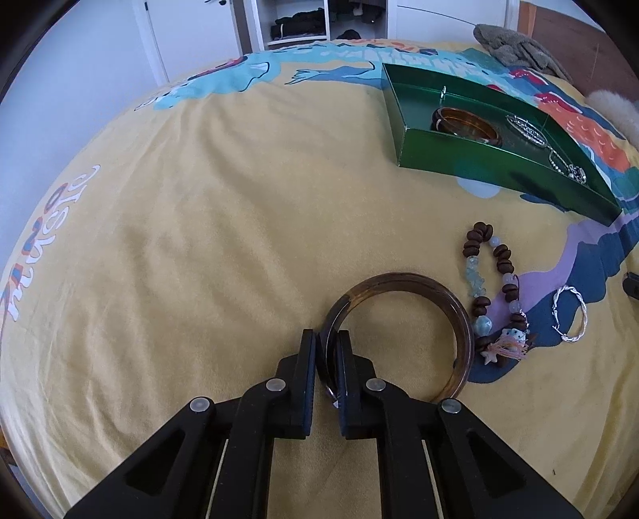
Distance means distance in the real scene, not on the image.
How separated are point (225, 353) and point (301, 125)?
0.669 feet

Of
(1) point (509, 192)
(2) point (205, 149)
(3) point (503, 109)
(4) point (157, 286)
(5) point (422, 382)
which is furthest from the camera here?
(3) point (503, 109)

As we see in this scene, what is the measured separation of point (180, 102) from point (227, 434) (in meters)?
0.484

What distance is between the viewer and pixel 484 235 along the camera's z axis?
0.129 m

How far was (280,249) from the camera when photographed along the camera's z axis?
0.449 feet

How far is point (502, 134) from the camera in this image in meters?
0.203

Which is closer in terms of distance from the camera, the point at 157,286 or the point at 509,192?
the point at 157,286

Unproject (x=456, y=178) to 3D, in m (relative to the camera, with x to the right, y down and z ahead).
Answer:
(0.100, -0.071, 0.159)

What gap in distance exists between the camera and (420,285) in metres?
0.119

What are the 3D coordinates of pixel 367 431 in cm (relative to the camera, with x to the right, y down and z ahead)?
(1.3, 4.9, 6.4)

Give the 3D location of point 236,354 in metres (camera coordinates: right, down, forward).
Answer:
(-0.043, 0.039, 0.108)

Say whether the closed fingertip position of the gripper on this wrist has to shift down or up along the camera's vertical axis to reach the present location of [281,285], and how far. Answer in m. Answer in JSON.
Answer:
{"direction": "up", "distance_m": 0.028}

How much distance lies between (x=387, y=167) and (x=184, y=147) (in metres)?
0.207

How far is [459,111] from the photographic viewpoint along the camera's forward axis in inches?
7.69

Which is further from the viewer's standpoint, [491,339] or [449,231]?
[449,231]

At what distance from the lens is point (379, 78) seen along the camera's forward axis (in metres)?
0.281

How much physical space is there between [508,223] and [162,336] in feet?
0.759

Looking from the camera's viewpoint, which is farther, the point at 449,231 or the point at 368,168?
the point at 368,168

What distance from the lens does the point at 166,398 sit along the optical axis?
0.309 ft

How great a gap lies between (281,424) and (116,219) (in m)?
0.231

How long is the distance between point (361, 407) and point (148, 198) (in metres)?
0.228

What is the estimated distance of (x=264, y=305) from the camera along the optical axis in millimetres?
121

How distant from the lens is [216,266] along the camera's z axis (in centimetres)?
13.2

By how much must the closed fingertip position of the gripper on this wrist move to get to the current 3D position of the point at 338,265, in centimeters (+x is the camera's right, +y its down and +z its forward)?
(0.7, -3.8, 0.1)

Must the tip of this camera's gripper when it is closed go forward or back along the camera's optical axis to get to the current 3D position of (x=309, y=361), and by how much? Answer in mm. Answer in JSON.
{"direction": "back", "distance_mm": 39}

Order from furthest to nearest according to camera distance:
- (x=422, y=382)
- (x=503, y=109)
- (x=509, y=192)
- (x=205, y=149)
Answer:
(x=503, y=109)
(x=205, y=149)
(x=509, y=192)
(x=422, y=382)

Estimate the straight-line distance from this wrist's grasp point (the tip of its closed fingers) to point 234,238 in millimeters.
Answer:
78
